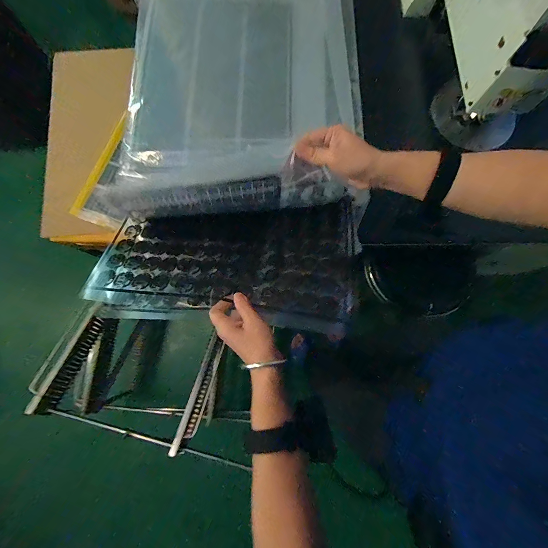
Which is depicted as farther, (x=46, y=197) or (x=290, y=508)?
(x=46, y=197)

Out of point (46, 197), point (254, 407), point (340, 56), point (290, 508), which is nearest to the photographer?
point (290, 508)

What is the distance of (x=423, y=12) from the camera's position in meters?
0.623

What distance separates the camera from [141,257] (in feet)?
1.446

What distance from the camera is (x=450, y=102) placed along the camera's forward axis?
22.14 inches

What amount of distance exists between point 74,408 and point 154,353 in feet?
1.104

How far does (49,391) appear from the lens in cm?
78.6

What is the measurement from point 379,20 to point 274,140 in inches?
17.68

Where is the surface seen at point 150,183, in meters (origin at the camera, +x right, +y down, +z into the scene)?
(-0.242, -0.178, 0.512)

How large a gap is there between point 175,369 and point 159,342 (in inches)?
5.45

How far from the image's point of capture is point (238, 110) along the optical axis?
0.551 m

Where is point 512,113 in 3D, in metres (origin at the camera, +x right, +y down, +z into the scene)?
(0.461, -0.311, 0.507)

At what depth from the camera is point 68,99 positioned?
811mm

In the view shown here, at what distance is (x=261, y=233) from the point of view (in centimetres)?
45.7

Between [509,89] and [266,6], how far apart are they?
579 millimetres

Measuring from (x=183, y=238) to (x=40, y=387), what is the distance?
73.5cm

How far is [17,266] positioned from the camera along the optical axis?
3.305 ft

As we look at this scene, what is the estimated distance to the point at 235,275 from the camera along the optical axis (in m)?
0.409

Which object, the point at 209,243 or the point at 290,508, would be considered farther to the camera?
the point at 209,243

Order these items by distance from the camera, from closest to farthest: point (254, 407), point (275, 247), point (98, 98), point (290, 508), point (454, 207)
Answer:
point (290, 508) → point (254, 407) → point (454, 207) → point (275, 247) → point (98, 98)

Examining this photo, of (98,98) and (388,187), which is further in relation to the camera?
(98,98)

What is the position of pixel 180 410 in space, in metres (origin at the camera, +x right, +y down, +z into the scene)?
(-0.357, 0.517, 0.996)

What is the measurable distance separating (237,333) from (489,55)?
0.637 metres
